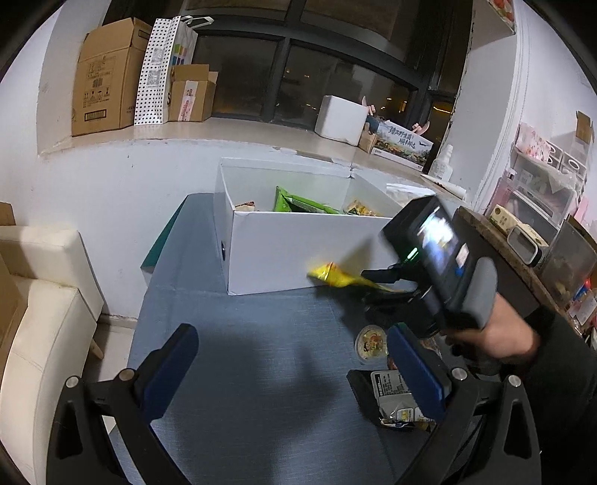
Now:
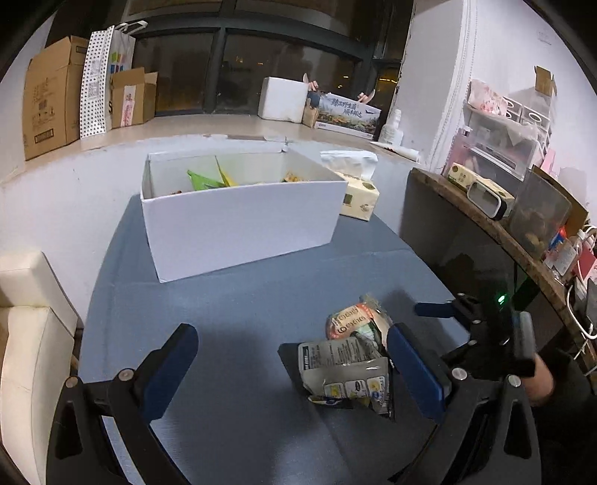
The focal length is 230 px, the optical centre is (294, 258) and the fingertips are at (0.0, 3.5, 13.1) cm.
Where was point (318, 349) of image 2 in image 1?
[389, 378]
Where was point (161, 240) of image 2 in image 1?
[243, 253]
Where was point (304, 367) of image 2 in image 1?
[379, 393]
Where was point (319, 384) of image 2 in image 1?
[393, 408]
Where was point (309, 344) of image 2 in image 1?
[380, 373]
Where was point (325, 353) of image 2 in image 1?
[394, 382]
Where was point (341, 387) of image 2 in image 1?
[411, 412]
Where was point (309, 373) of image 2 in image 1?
[384, 399]
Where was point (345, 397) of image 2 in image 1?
[412, 421]
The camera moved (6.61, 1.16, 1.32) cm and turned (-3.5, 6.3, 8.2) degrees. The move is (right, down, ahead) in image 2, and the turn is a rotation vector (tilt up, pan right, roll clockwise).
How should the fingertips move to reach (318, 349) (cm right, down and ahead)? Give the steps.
In image 1: (389, 378)
Lens distortion: too large to triangulate
Depth ≈ 20.0 cm
Right of the camera ≈ 2.2 cm
Down from the camera ≈ 8.5 cm
From the fingertips = (right, down, depth) - fingertips = (2.2, 8.5, 20.0) - (0.0, 3.5, 13.1) = (2.2, 5.0, 6.9) cm
If I closed now, would that point be between the fingertips? no
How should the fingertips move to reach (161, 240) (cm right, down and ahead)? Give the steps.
In image 1: (243, 253)
Lens distortion: too large to triangulate
Depth ≈ 22.6 cm
Right of the camera ≈ -15.0 cm
Down from the camera ≈ -2.0 cm
From the fingertips = (right, down, depth) - fingertips = (-15.0, -2.0, 22.6) - (0.0, 3.5, 13.1) = (-15.0, -5.5, 9.5) cm
If I closed now, would that point be between the fingertips? no
